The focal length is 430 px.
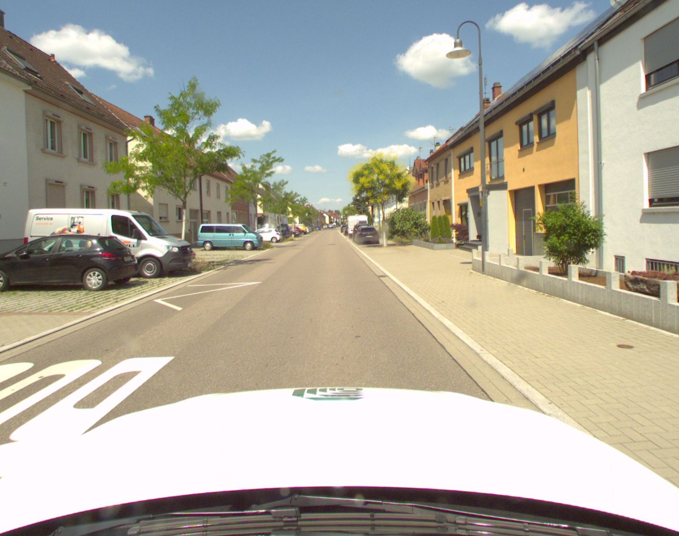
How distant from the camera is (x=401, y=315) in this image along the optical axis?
7.52 meters

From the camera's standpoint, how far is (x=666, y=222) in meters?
10.5

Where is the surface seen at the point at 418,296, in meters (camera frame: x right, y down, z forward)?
(1.66, 0.57, 9.33)

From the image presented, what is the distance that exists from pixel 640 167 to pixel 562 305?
6312 millimetres

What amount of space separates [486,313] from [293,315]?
3.24 m

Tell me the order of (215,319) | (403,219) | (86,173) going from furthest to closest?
(403,219) → (86,173) → (215,319)

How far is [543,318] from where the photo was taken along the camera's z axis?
268 inches

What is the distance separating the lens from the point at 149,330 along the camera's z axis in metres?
6.99

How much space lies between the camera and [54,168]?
18.3m

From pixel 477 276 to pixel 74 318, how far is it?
9554mm

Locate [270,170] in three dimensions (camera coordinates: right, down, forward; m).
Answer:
(-5.34, -7.35, 32.06)

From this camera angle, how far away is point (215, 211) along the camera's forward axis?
45.2 meters

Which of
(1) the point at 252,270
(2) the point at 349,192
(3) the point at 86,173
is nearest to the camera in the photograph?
(1) the point at 252,270

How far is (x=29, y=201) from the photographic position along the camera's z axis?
16659mm

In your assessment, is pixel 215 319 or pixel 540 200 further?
pixel 540 200

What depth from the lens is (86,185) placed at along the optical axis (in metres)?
20.7

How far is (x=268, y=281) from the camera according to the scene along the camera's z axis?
504 inches

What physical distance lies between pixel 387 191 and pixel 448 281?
18.5m

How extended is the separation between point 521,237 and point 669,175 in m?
9.41

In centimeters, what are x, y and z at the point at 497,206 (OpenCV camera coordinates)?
(726, -287, 2009)

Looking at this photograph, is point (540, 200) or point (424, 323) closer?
point (424, 323)

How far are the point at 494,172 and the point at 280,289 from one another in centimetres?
1550
